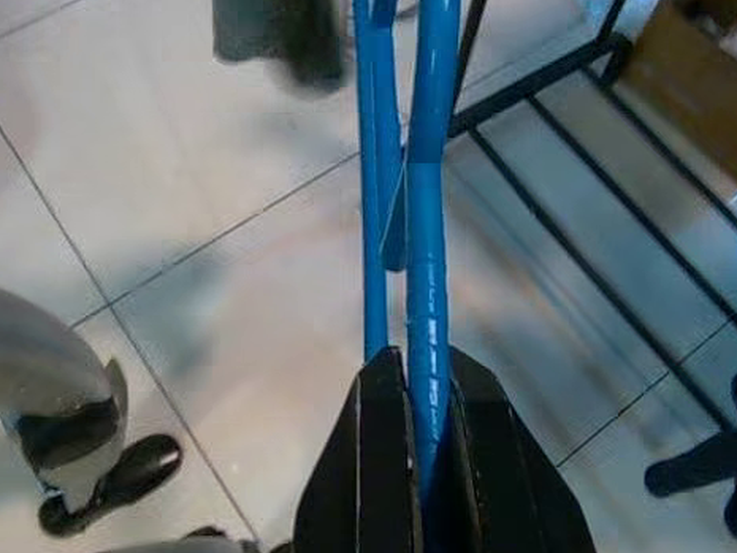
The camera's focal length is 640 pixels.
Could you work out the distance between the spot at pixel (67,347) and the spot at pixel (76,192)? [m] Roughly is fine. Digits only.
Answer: 0.60
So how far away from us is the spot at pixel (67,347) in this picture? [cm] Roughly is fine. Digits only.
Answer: 46
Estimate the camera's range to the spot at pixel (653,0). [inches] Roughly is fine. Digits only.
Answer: 44
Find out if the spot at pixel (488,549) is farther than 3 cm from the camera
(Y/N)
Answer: Y
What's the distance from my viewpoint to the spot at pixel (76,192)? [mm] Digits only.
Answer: 978
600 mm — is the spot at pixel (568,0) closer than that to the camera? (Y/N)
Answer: N
